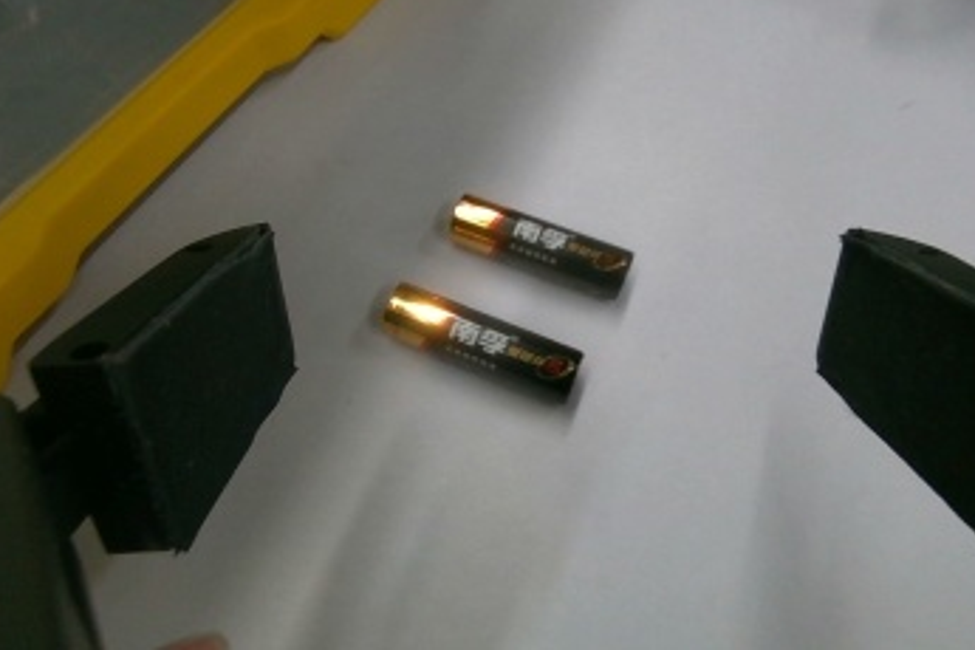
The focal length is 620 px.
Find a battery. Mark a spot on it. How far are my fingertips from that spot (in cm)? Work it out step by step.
Where the fingertips would meet: pixel (546, 283), depth ≈ 10.8 cm
Battery: pixel (504, 233), depth ≈ 16.3 cm
Forward = object depth − fingertip depth = 16.3 − 10.8 = 5.5 cm
Right of the fingertips ≈ -0.9 cm
Down from the fingertips ≈ -1.6 cm
Distance = √(forward² + right² + down²) = √(5.5² + (-0.9)² + (-1.6)²) = 5.8 cm
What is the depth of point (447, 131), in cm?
19.4
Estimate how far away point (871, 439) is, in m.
0.155
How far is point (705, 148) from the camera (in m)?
0.200
